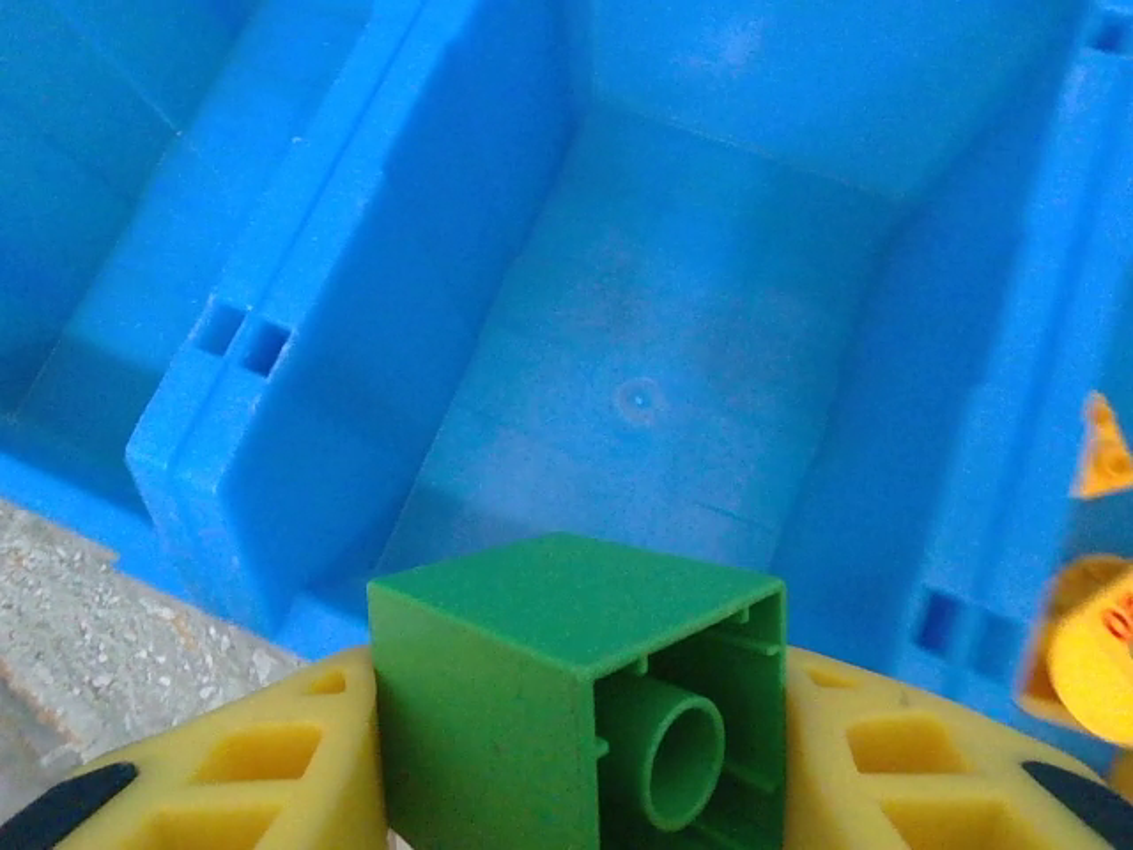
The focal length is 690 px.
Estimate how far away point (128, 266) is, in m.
0.268
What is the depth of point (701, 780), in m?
0.078
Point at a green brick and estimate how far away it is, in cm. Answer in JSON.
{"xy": [579, 691], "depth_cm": 6.3}
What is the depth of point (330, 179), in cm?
15.1
